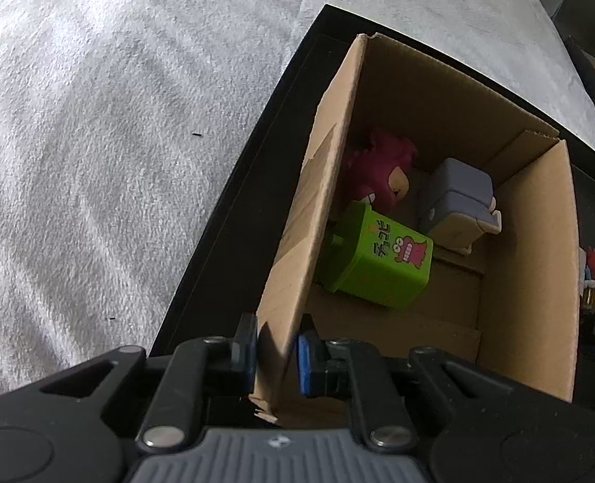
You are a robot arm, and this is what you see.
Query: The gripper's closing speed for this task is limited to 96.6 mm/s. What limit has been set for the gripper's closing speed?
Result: The gripper's closing speed is limited to 96.6 mm/s.
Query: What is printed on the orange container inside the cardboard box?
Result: The container is green rather than orange, and it bears Japanese characters and a small pinkish-red cartoon creature.
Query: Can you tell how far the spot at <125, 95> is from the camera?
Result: About 0.232 meters
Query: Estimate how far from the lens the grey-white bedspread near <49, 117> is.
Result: About 0.211 meters
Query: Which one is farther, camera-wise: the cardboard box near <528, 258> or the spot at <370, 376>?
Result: The cardboard box near <528, 258>
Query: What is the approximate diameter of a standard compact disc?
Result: A standard compact disc is approximately 12 centimetres in diameter.
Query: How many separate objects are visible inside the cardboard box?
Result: Three objects.
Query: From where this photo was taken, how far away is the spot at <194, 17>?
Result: About 0.276 meters
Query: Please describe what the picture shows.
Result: A black gripper is positioned at the side of an open cardboard box that holds a few colourful toy-like objects, with grey fabric beside it.
